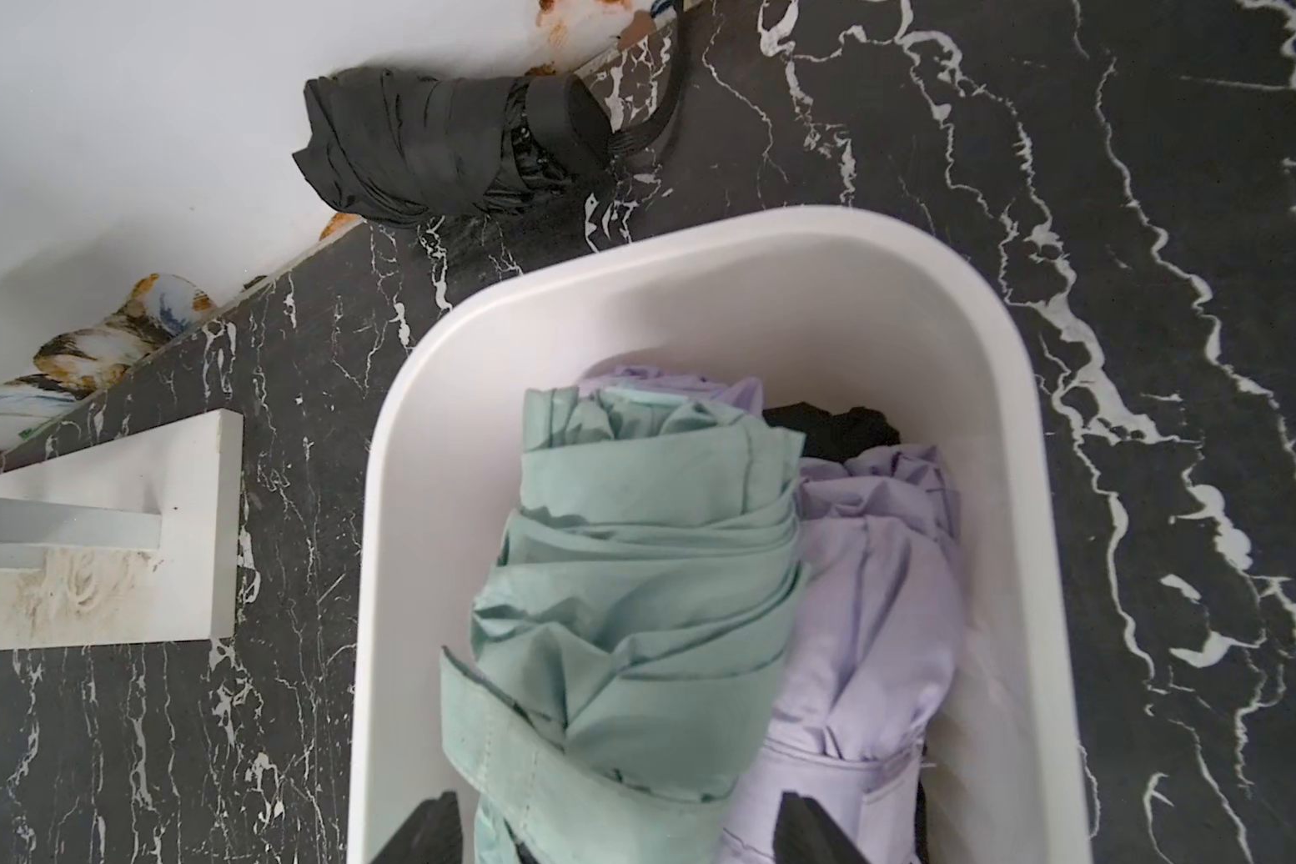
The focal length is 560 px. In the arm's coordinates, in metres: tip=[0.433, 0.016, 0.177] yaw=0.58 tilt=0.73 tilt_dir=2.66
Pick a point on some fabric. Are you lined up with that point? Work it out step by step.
Fabric: pixel (879, 634)
Spot straight below the gripper: (773, 694)
Error right in the picture ~ 0.042 m
Error up in the picture ~ 0.030 m
Picture right, in the arm's axes = (cos(yaw), sin(yaw)) = (cos(0.58), sin(0.58)) = (0.836, 0.548)
Picture up, in the arm's axes = (-sin(yaw), cos(yaw)) = (-0.548, 0.836)
Move = error right * picture right + error up * picture up = 0.042 * (0.836, 0.548) + 0.030 * (-0.548, 0.836) = (0.019, 0.048) m
Goal = tip + move = (0.433, 0.016) + (0.019, 0.048) = (0.452, 0.064) m
Length of the move = sqrt(0.019**2 + 0.048**2) = 0.052 m
Lined up (within 0.02 m)? 0.052 >= 0.02, so no
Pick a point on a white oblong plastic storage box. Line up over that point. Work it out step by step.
White oblong plastic storage box: pixel (823, 300)
Spot straight below the gripper: (773, 694)
Error right in the picture ~ 0.033 m
Error up in the picture ~ 0.107 m
Picture right, in the arm's axes = (cos(yaw), sin(yaw)) = (cos(0.58), sin(0.58)) = (0.836, 0.548)
Picture up, in the arm's axes = (-sin(yaw), cos(yaw)) = (-0.548, 0.836)
Move = error right * picture right + error up * picture up = 0.033 * (0.836, 0.548) + 0.107 * (-0.548, 0.836) = (-0.031, 0.108) m
Goal = tip + move = (0.433, 0.016) + (-0.031, 0.108) = (0.402, 0.124) m
Length of the move = sqrt((-0.031)**2 + 0.108**2) = 0.112 m
Lined up before the move (within 0.02 m)? 0.112 >= 0.02, so no
